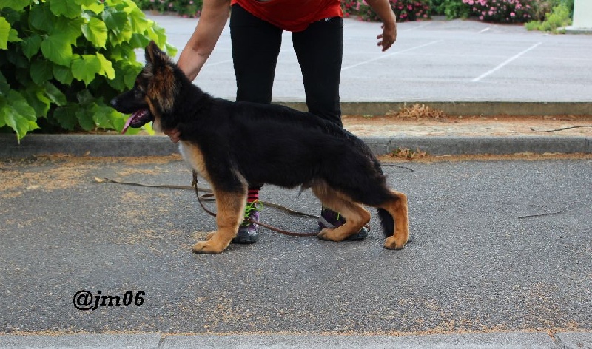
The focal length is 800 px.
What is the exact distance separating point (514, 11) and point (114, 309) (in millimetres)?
26023

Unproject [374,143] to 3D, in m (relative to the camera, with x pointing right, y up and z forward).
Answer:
(0.73, 0.29, 7.46)

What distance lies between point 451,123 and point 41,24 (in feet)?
14.1

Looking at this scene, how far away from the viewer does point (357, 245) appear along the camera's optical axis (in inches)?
198

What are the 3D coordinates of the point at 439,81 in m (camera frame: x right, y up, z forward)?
(2.25, 1.45, 12.54)

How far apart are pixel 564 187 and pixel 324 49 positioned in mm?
2565

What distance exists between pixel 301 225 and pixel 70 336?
224cm

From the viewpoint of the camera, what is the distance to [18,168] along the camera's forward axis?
274 inches

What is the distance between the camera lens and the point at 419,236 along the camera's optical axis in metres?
5.22

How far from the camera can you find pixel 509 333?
3.60 m

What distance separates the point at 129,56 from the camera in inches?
296

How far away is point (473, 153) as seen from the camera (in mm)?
7566

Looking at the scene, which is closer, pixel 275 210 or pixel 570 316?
pixel 570 316

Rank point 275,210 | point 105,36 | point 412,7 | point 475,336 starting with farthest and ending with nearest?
point 412,7 > point 105,36 > point 275,210 > point 475,336

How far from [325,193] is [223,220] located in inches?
26.5

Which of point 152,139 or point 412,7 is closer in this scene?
point 152,139

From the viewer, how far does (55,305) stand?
401cm

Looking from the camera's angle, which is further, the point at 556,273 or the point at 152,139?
the point at 152,139

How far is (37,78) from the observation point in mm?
7047

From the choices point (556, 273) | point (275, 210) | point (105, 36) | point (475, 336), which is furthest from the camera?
point (105, 36)

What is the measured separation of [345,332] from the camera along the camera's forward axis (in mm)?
3656

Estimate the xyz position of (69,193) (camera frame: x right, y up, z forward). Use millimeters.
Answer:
(-1758, -147, 6242)

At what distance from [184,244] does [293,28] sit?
1.51 m
